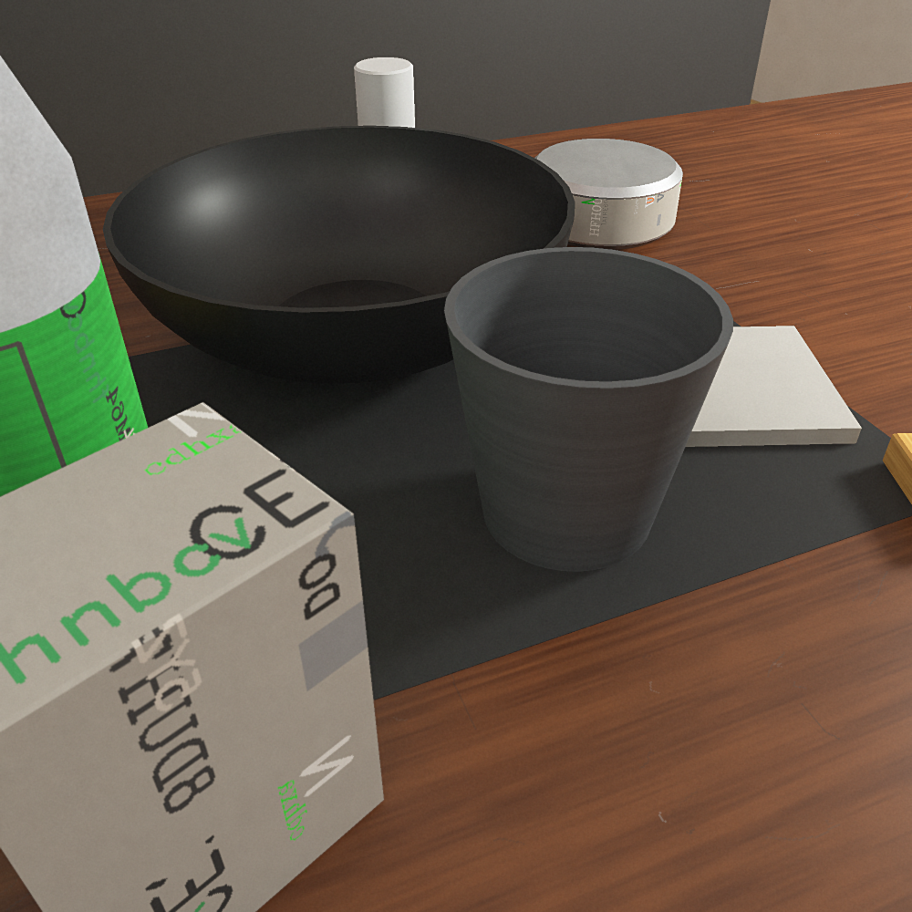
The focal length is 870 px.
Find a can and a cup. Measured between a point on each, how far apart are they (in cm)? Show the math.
Can: at (616, 191), depth ≈ 45.3 cm
Cup: at (572, 438), depth ≈ 23.9 cm
Difference in the image plane ≈ 14.3 cm
Depth difference = 45.3 - 23.9 = 21.4 cm
Straight-line distance = sqrt(difference in the image plane^2 + depth difference^2) = sqrt(14.3^2 + 21.4^2) = 25.7 cm
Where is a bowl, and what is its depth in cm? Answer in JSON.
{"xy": [328, 243], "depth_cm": 45.2}
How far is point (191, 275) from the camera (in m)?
0.404
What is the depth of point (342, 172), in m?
0.455
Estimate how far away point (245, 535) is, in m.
0.154
